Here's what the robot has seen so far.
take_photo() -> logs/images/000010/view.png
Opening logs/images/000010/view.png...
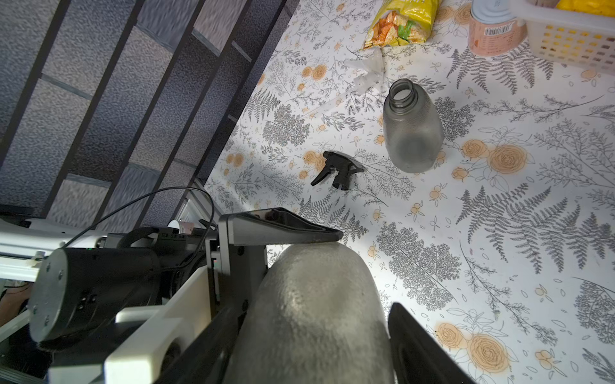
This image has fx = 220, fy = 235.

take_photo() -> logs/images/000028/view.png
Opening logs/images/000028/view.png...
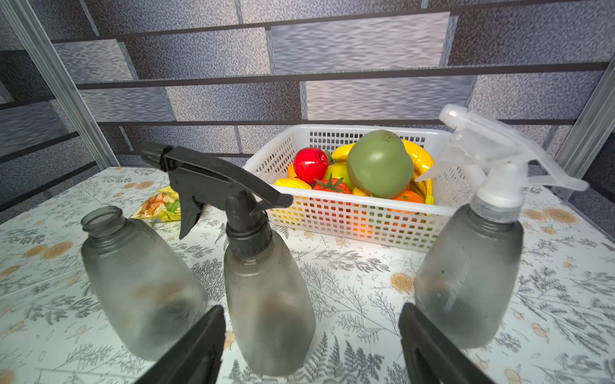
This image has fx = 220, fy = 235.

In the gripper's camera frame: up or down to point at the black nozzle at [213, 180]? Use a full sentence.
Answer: For pointing at the black nozzle at [213, 180], the required shift in the wrist image is up.
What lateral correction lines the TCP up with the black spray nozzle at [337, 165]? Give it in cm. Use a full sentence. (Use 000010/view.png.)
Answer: Measured sideways from the fingers, the position of the black spray nozzle at [337, 165] is 5.0 cm right.
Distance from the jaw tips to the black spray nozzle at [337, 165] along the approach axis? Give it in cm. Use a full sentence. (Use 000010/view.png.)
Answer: The axial distance from the jaws to the black spray nozzle at [337, 165] is 33.4 cm.
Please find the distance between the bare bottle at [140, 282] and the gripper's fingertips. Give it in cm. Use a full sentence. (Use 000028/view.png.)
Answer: From the fingertips, the distance to the bare bottle at [140, 282] comes to 18.1 cm.
